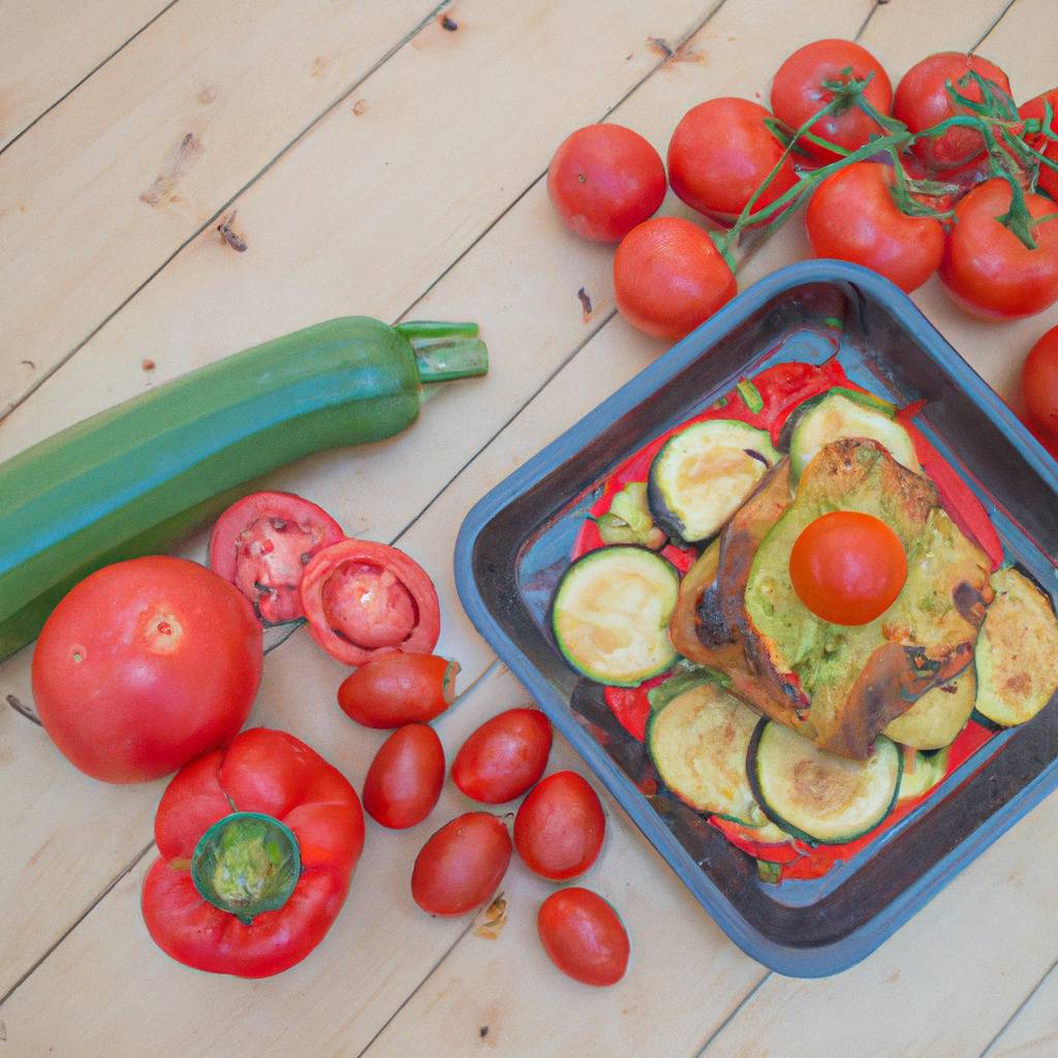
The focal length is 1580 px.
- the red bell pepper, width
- 8.1 centimetres
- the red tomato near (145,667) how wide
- 7.8 centimetres
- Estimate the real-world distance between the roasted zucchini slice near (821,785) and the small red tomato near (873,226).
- 19.5 centimetres
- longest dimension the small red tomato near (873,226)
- 5.1 centimetres
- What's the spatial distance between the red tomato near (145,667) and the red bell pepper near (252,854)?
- 7.0 centimetres
